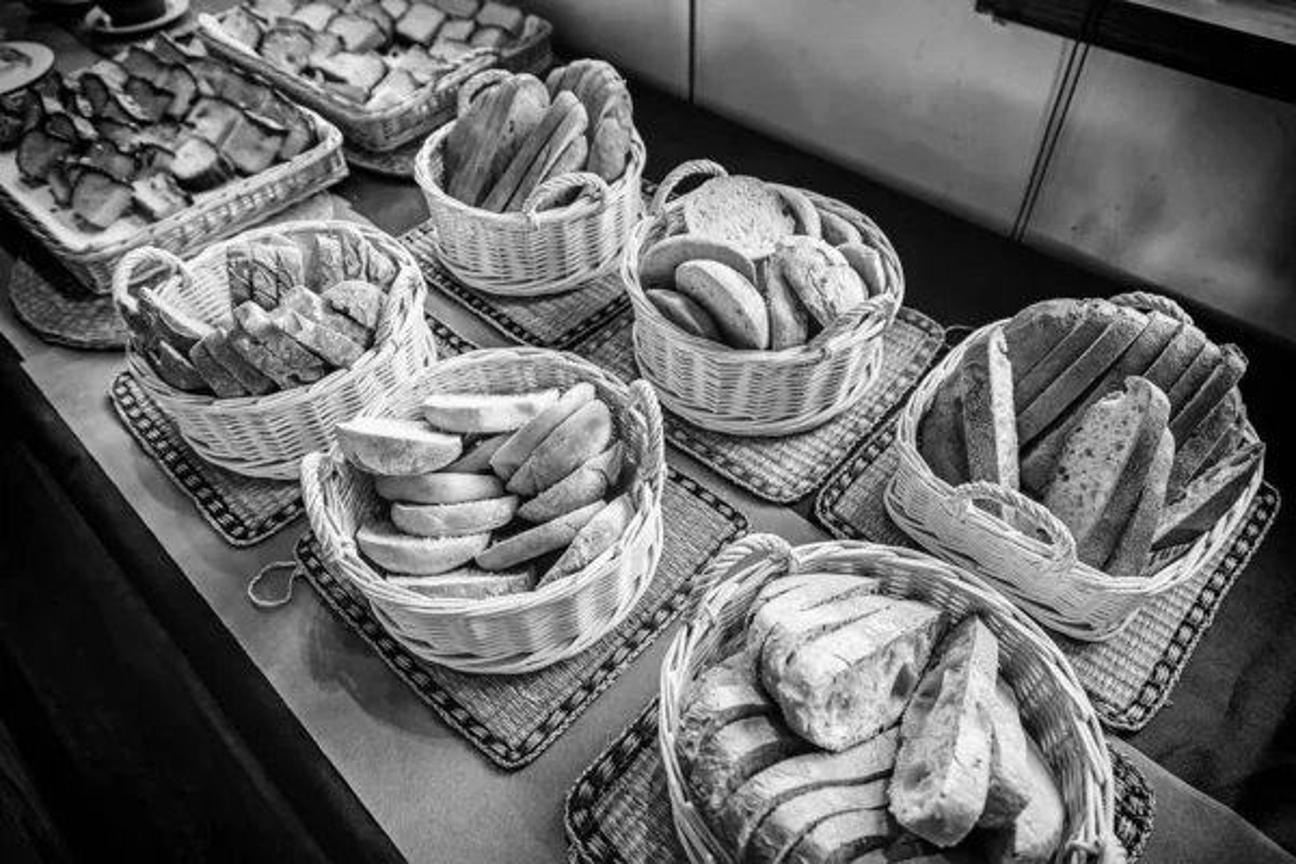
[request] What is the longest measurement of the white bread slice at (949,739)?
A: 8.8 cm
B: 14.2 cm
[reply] B
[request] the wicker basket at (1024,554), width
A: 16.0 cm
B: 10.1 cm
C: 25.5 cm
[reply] C
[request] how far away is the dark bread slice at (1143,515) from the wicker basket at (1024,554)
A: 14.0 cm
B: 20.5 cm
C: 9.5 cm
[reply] C
